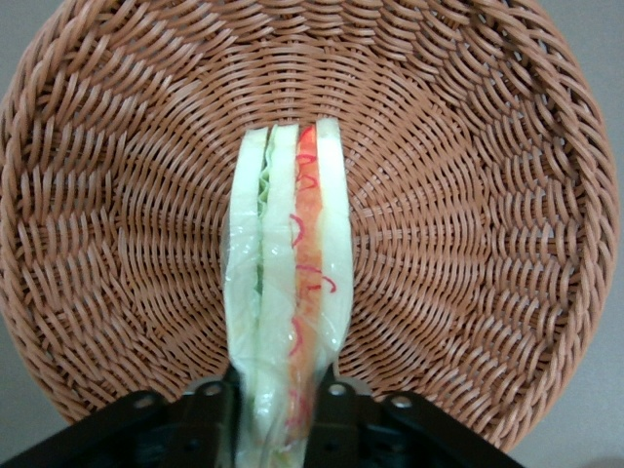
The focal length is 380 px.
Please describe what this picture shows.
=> A sandwich in clear wrapping with red markings lies between the black jaws of a gripper, above a round brown wicker basket on a grey surface.
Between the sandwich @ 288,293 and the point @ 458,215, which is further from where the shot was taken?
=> The point @ 458,215.
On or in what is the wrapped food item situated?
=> A round wicker basket
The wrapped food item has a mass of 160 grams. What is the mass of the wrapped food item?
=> 160 grams
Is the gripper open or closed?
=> The gripper is partly open, with its jaws on either side of the wrapped item.
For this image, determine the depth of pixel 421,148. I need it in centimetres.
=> 20.7 cm.
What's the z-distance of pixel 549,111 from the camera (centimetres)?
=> 16.6 cm.
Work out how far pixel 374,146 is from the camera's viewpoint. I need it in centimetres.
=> 20.9 cm.
